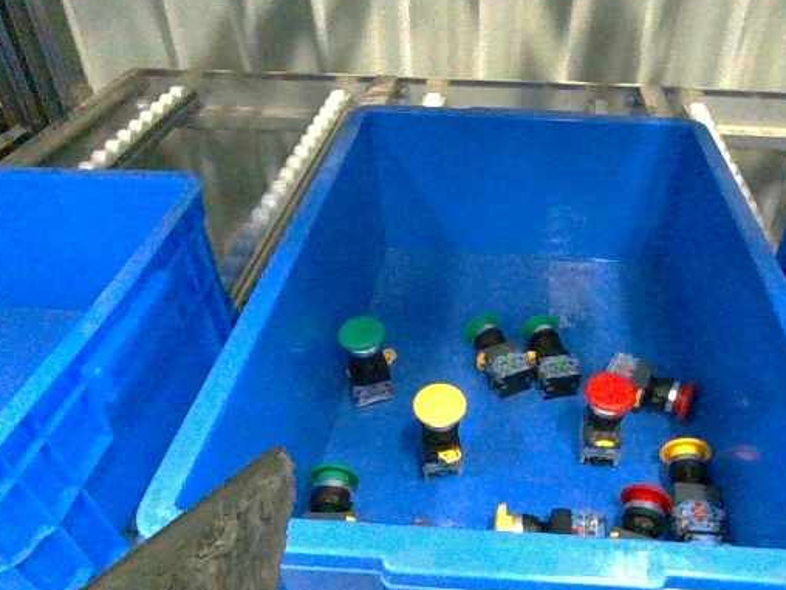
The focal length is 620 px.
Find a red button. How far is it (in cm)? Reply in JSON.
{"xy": [608, 395], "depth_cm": 47.5}
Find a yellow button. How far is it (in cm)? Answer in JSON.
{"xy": [440, 406], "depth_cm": 46.9}
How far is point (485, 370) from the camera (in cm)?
58.3
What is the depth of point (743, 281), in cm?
46.0
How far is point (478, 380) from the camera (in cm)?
57.6
